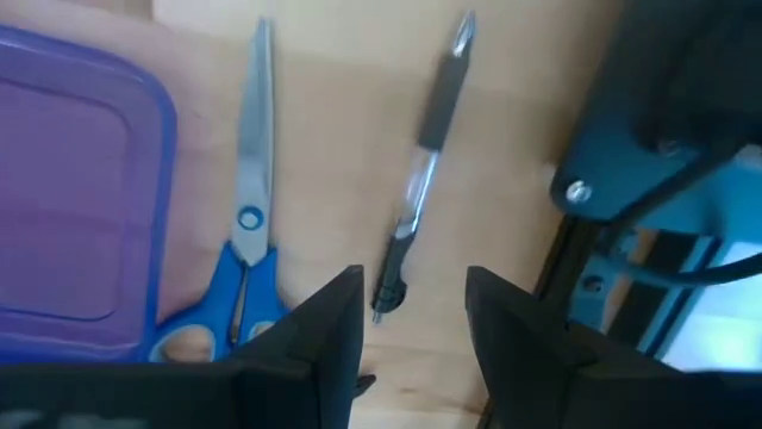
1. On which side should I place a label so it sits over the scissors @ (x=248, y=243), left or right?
left
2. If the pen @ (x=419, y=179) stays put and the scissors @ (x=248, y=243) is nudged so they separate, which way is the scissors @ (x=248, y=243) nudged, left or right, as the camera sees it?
left
